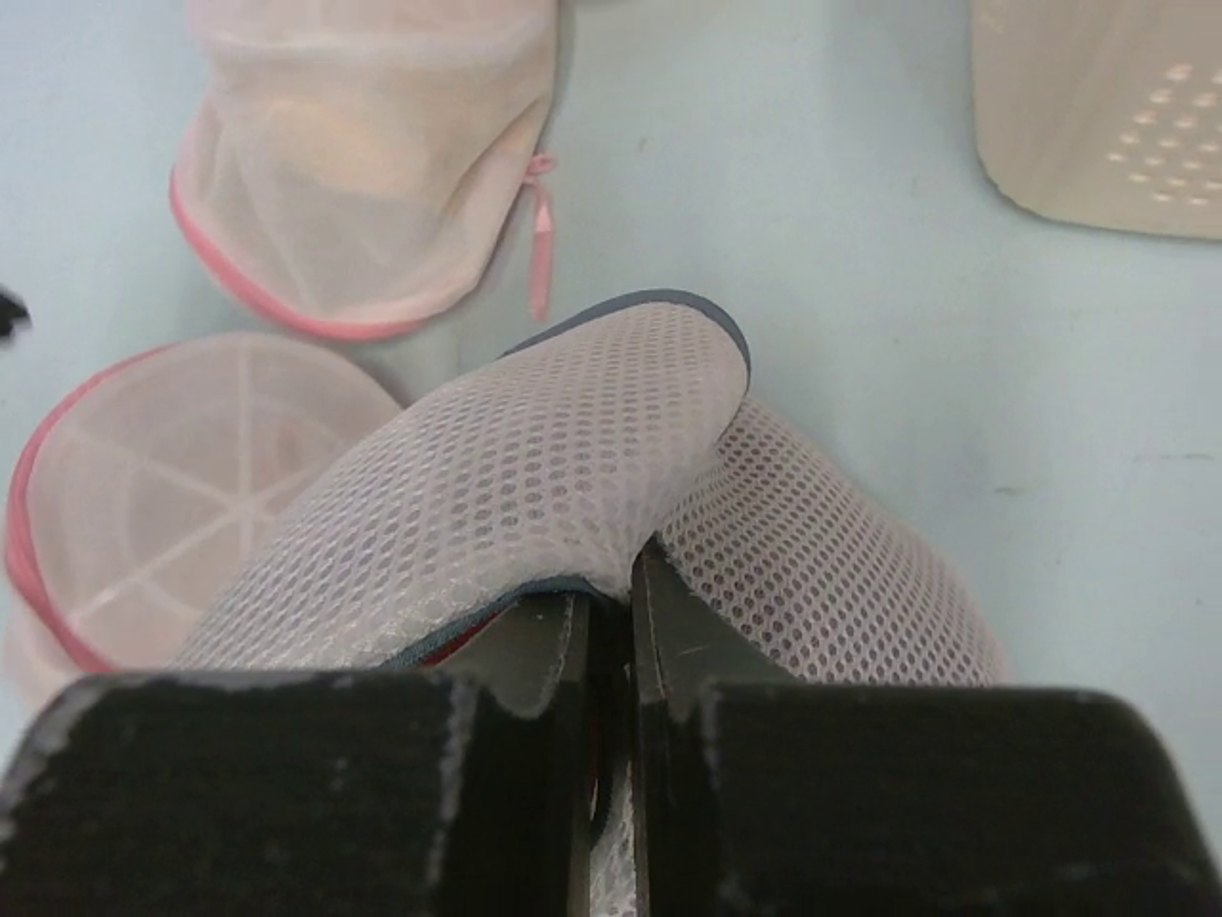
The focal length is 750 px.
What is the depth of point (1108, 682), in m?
0.258
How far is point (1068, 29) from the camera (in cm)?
20.1
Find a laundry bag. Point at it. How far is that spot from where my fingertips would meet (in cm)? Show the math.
Where the fingertips would meet: pixel (613, 548), depth ≈ 14.9 cm
Laundry bag: pixel (358, 157), depth ≈ 31.4 cm
Forward = object depth − fingertip depth = 31.4 − 14.9 = 16.5 cm
Right of the fingertips ≈ -11.0 cm
Down from the fingertips ≈ -14.7 cm
Straight-line distance = √(forward² + right² + down²) = √(16.5² + (-11.0)² + (-14.7)²) = 24.7 cm
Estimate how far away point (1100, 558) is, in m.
0.265
